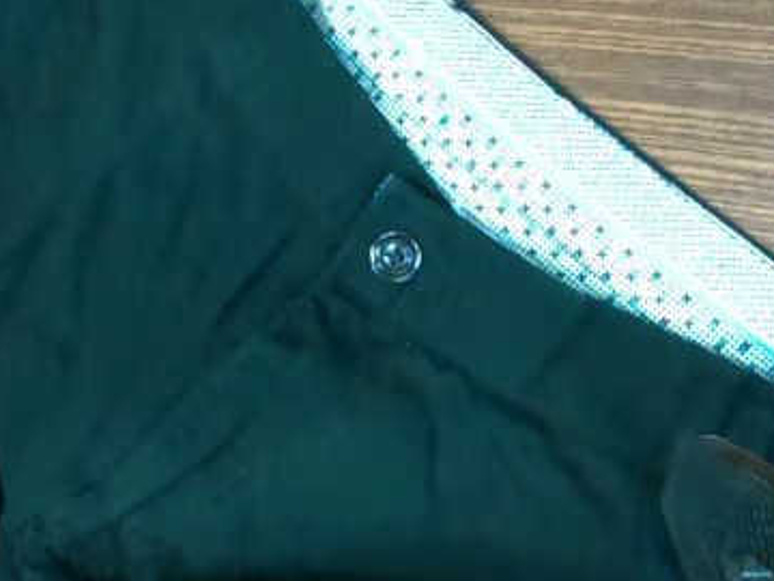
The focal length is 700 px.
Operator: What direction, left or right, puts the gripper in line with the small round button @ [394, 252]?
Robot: right
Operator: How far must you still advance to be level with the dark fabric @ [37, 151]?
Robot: approx. 16.4 cm
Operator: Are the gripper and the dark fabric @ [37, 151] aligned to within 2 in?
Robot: no
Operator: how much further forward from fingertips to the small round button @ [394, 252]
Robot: approx. 12.1 cm
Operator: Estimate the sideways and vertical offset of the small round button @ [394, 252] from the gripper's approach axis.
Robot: 1.4 cm to the right / 3.2 cm down
